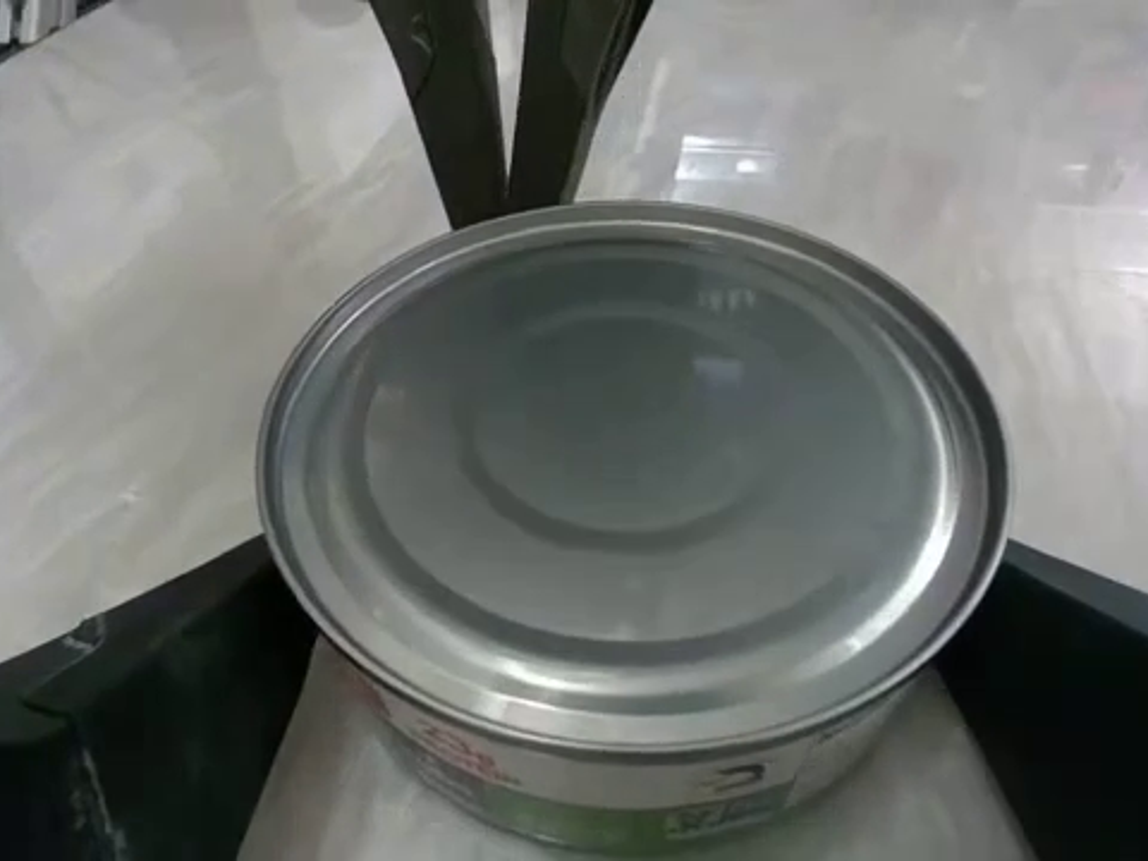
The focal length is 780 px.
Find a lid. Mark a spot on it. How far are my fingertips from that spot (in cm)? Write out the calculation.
Where the fingertips would meet: pixel (635, 561), depth ≈ 10.9 cm
Lid: pixel (637, 450), depth ≈ 9.6 cm
Forward = object depth - fingertip depth = 9.6 - 10.9 = -1.3 cm
Right of the fingertips ≈ -0.1 cm
Down from the fingertips ≈ -1.6 cm
Distance = √(forward² + right² + down²) = √((-1.3)² + (-0.1)² + (-1.6)²) = 2.1 cm
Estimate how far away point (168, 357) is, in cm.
17.2
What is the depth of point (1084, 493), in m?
0.12
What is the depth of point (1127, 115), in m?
0.21
